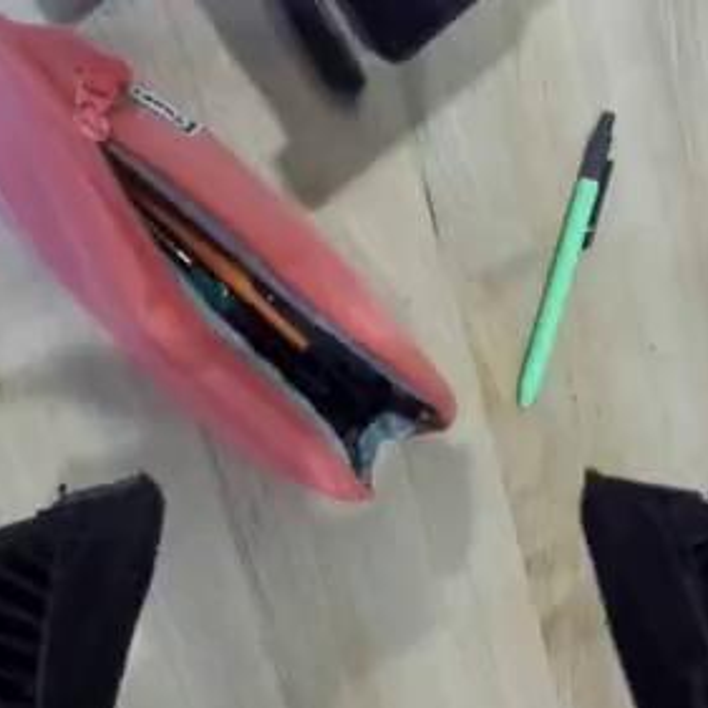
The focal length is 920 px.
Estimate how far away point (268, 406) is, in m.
0.348
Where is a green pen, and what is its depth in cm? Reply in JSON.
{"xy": [583, 217], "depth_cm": 44.5}
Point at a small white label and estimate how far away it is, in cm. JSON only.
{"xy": [157, 104], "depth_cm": 36.3}
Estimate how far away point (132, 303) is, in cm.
33.8
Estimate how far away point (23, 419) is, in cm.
40.5
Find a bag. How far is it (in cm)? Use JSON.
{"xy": [222, 293], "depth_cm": 34.2}
